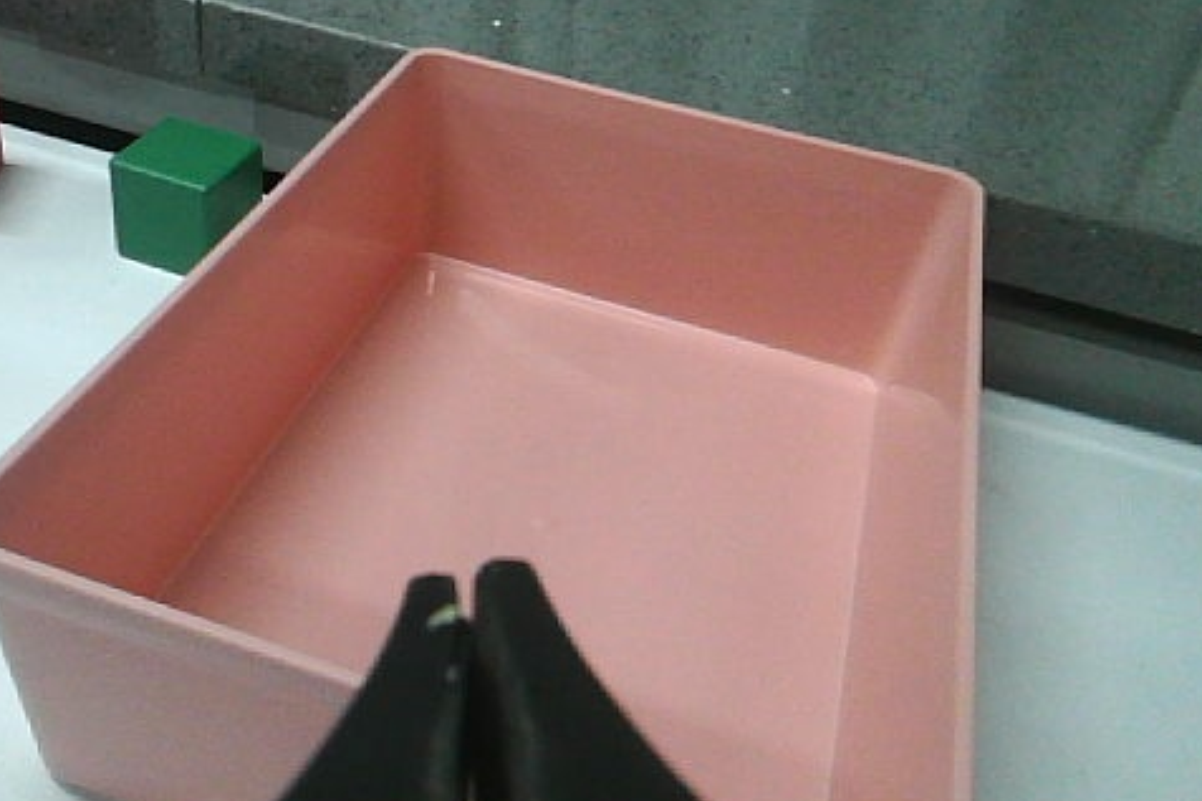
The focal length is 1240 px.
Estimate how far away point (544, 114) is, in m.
0.527
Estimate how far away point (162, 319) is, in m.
0.369
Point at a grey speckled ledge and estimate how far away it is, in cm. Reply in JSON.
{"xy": [1039, 18], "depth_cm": 66.5}
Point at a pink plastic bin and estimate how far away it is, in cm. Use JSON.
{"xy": [640, 347], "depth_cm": 54.3}
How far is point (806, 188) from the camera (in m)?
0.507
